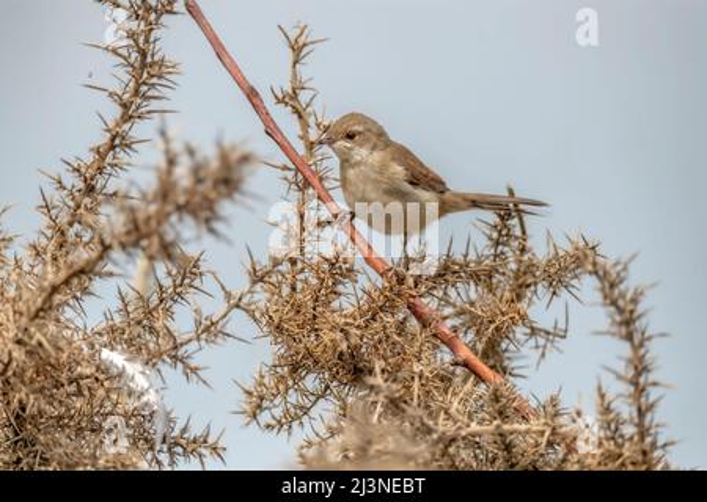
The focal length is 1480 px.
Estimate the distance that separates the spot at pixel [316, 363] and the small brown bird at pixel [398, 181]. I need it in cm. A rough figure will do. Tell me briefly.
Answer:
Estimated: 39cm.
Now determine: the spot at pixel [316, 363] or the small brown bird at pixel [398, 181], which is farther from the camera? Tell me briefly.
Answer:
Probably the small brown bird at pixel [398, 181].
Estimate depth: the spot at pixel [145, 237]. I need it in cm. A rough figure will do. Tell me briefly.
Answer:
41cm from the camera.
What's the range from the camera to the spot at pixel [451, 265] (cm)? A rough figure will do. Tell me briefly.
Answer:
Roughly 52cm from the viewpoint.
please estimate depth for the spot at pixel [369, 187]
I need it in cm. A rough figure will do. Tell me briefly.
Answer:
Roughly 86cm.
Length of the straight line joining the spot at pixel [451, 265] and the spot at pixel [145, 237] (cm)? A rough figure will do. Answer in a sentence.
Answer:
It's about 15cm.
